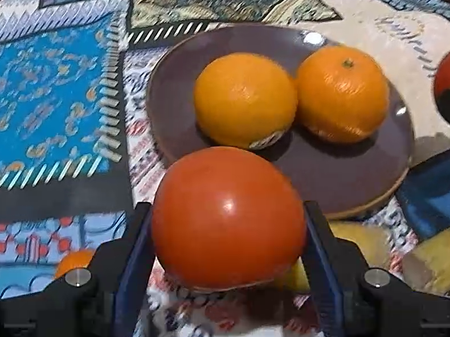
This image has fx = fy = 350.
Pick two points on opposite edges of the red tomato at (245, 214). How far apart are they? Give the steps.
Real span ≈ 4.5 cm
Opposite edges: (152, 226), (304, 208)
Span in pixels = √((304 - 152)² + (226 - 208)²) = 153 px
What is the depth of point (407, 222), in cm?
19.8
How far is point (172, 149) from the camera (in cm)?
20.1
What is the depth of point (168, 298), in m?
0.162
